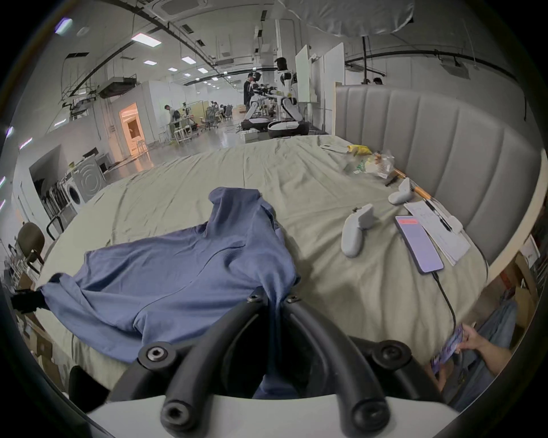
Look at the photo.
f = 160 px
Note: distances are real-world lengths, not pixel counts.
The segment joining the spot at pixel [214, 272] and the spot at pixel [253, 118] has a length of 4118 millimeters.
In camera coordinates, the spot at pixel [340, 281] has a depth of 234 millimeters.
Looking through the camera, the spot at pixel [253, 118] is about 3434 millimeters away.
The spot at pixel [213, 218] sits 332 millimeters from the camera.
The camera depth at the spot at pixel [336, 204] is 385 millimeters.
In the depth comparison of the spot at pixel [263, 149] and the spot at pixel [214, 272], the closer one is the spot at pixel [214, 272].
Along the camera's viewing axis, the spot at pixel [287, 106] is 2312 millimeters out.
